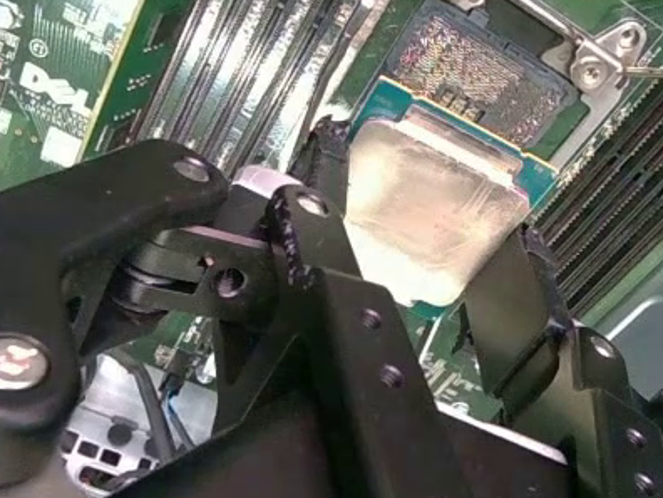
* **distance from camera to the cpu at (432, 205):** 146 mm.
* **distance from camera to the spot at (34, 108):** 202 mm.
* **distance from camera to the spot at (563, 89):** 181 mm.
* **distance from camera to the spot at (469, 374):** 252 mm.
